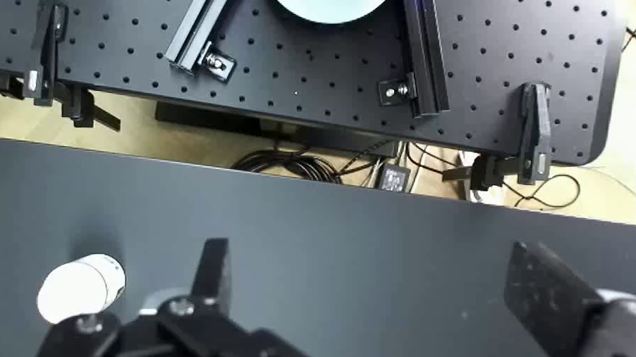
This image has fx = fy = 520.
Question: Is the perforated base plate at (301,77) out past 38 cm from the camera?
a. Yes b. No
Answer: a.

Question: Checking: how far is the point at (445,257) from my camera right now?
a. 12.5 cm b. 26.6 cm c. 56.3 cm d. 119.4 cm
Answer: c.

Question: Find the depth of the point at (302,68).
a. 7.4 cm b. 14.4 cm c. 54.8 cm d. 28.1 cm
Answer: c.

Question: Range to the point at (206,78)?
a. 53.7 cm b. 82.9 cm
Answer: a.

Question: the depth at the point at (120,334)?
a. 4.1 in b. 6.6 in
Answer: a.

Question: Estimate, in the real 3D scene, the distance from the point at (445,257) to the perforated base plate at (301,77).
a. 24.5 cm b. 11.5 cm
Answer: a.

